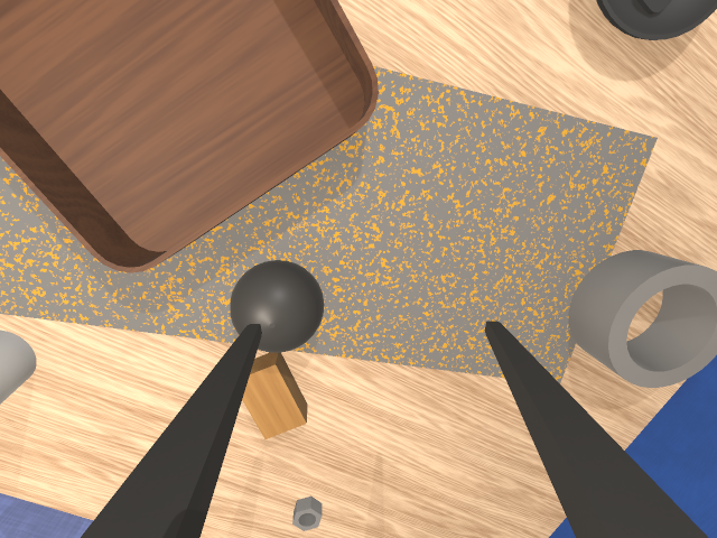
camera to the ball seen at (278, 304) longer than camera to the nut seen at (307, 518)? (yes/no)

No

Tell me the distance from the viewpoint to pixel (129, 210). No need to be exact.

26 cm

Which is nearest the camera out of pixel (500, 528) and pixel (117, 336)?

Pixel (117, 336)

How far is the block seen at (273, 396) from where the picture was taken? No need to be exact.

29 cm

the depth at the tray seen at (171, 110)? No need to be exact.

25 cm

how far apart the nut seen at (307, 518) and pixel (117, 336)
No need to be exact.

25 cm

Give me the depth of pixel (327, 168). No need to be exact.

27 cm

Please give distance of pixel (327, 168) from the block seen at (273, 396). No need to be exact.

19 cm

